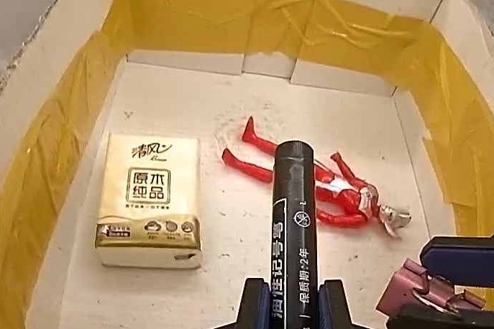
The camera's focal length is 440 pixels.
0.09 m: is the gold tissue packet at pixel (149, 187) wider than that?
No
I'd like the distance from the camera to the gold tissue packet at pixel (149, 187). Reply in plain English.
Depth: 0.222 m.
